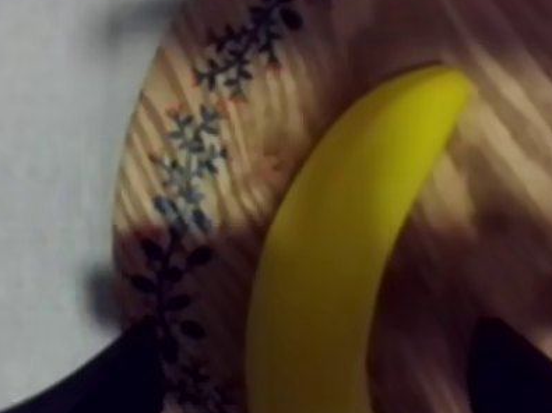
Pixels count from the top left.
At what distance from the camera does the spot at 301,406 appear? (in centimeters) Roughly is fine. -> 13 cm from the camera.
Which is at a greater distance from the camera, the spot at 526,314 or the banana at pixel 334,292? -> The more distant is the spot at 526,314.
camera to the spot at 424,293 distance pls
(in centimeters) Roughly is fine. -> About 16 cm.
Work out how far the spot at 296,20 is from the camera's viewpoint. (in centimeters) Roughly is fine. -> About 15 cm.
What's the 3D distance the banana at pixel 334,292 to the spot at 296,20? (in centimeters) Roughly is fine. -> Estimated: 8 cm.
Depth to the spot at 376,78, please. (in centimeters) Roughly is fine. -> Its depth is about 15 cm.
What's the camera's distance to the spot at 99,240? (in centimeters) Roughly is fine. -> Maybe 16 cm.
Between the spot at 376,78 and the spot at 526,314, what's the distance? (in centimeters) Roughly is fine. -> I get 9 cm.
